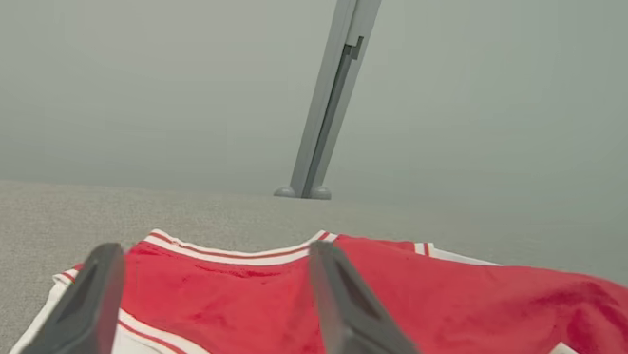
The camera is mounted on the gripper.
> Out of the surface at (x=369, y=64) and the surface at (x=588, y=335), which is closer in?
The surface at (x=588, y=335).
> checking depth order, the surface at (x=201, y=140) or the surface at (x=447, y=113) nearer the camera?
The surface at (x=201, y=140).
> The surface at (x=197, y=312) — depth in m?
0.265m.
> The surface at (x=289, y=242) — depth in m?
0.414m.
